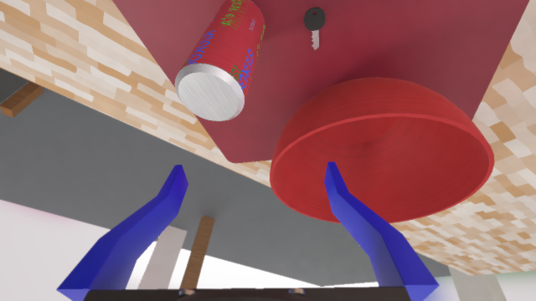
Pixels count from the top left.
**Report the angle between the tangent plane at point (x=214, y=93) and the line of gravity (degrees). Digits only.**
90

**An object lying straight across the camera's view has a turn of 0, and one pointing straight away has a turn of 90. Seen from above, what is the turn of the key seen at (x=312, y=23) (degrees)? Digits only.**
80

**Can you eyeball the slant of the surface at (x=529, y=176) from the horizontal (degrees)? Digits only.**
0

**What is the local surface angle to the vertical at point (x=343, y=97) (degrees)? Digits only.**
9

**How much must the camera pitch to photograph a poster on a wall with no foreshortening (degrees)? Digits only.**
38

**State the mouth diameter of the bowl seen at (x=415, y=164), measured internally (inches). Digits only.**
9

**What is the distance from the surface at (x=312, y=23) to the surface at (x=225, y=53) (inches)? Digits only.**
5

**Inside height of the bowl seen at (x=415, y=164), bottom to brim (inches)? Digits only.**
5

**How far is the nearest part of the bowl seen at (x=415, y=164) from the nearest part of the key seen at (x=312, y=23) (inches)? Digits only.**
2

